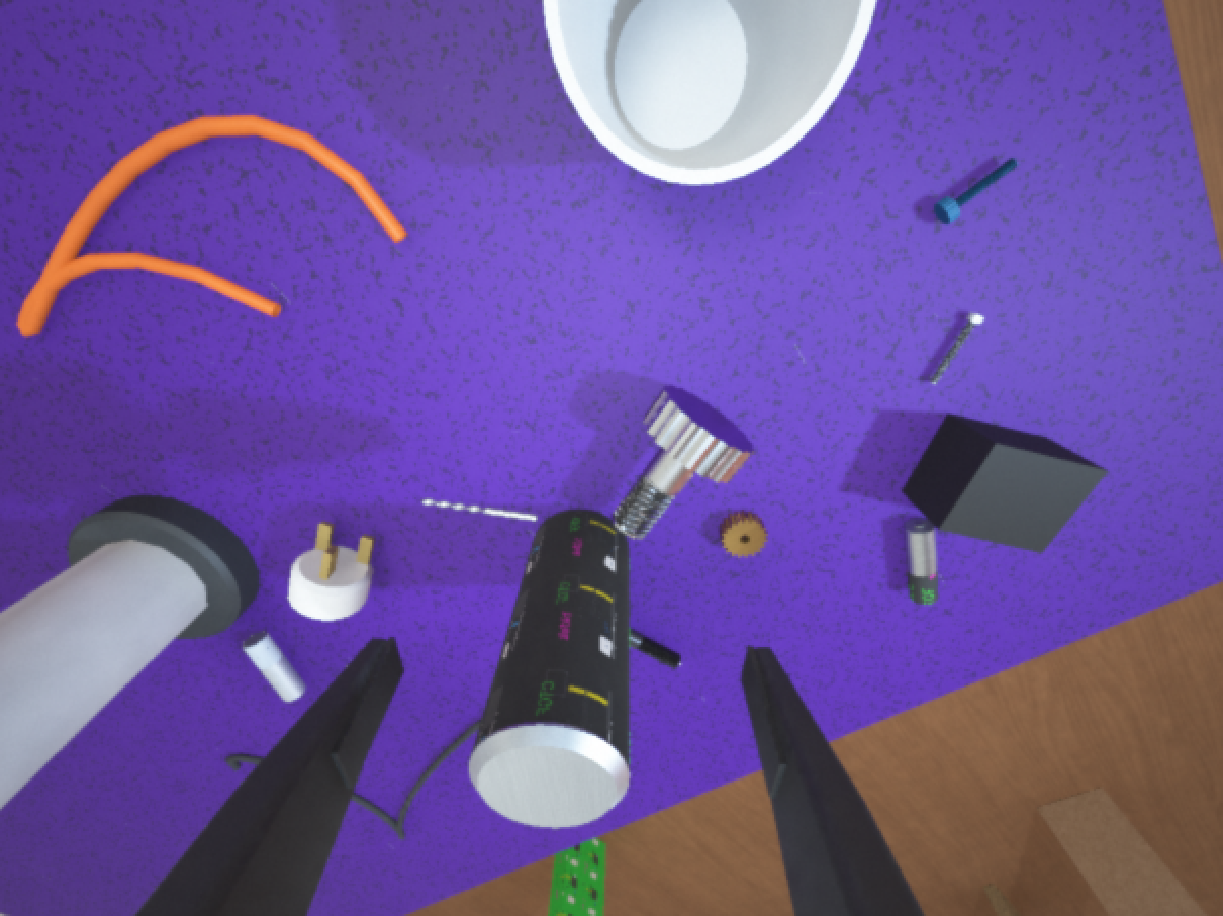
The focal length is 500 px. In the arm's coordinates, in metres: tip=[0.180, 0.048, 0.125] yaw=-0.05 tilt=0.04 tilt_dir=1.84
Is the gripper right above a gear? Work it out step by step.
Gear: pixel (742, 532)
Going straight down, the gripper lands at: (599, 438)
Error right in the picture ≈ 0.075 m
Error up in the picture ≈ -0.046 m
Picture right, in the arm's axes = (cos(yaw), sin(yaw)) = (cos(-0.05), sin(-0.05)) = (0.999, -0.050)
Picture up, in the arm's axes = (-sin(yaw), cos(yaw)) = (0.050, 0.999)
Move = error right * picture right + error up * picture up = 0.075 * (0.999, -0.050) + (-0.046) * (0.050, 0.999) = (0.073, -0.050) m
New position = tip + move = (0.180, 0.048) + (0.073, -0.050) = (0.253, -0.002) m
Distance to move = sqrt(0.073^2 + (-0.050)^2) = 0.088 m
Lined up (within 0.02 m)? 0.088 >= 0.02, so no
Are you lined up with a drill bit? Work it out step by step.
Drill bit: pixel (486, 510)
Going straight down, the gripper lands at: (599, 438)
Error right in the picture ≈ -0.061 m
Error up in the picture ≈ -0.042 m
Picture right, in the arm's axes = (cos(yaw), sin(yaw)) = (cos(-0.05), sin(-0.05)) = (0.999, -0.050)
Picture up, in the arm's axes = (-sin(yaw), cos(yaw)) = (0.050, 0.999)
Move = error right * picture right + error up * picture up = -0.061 * (0.999, -0.050) + (-0.042) * (0.050, 0.999) = (-0.063, -0.039) m
New position = tip + move = (0.180, 0.048) + (-0.063, -0.039) = (0.117, 0.009) m
Distance to move = sqrt((-0.063)^2 + (-0.039)^2) = 0.074 m
Lined up (within 0.02 m)? 0.074 >= 0.02, so no
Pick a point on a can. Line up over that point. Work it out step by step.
Can: pixel (560, 680)
Going straight down, the gripper lands at: (599, 438)
Error right in the picture ≈ -0.007 m
Error up in the picture ≈ -0.038 m
Picture right, in the arm's axes = (cos(yaw), sin(yaw)) = (cos(-0.05), sin(-0.05)) = (0.999, -0.050)
Picture up, in the arm's axes = (-sin(yaw), cos(yaw)) = (0.050, 0.999)
Move = error right * picture right + error up * picture up = -0.007 * (0.999, -0.050) + (-0.038) * (0.050, 0.999) = (-0.009, -0.038) m
New position = tip + move = (0.180, 0.048) + (-0.009, -0.038) = (0.171, 0.010) m
Distance to move = sqrt((-0.009)^2 + (-0.038)^2) = 0.039 m
Already lined up (within 0.02 m)? 0.039 >= 0.02, so no
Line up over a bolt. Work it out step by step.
Bolt: pixel (686, 443)
Going straight down, the gripper lands at: (599, 438)
Error right in the picture ≈ 0.036 m
Error up in the picture ≈ 0.019 m
Picture right, in the arm's axes = (cos(yaw), sin(yaw)) = (cos(-0.05), sin(-0.05)) = (0.999, -0.050)
Picture up, in the arm's axes = (-sin(yaw), cos(yaw)) = (0.050, 0.999)
Move = error right * picture right + error up * picture up = 0.036 * (0.999, -0.050) + 0.019 * (0.050, 0.999) = (0.037, 0.017) m
New position = tip + move = (0.180, 0.048) + (0.037, 0.017) = (0.217, 0.065) m
Distance to move = sqrt(0.037^2 + 0.017^2) = 0.041 m
Already lined up (within 0.02 m)? 0.041 >= 0.02, so no
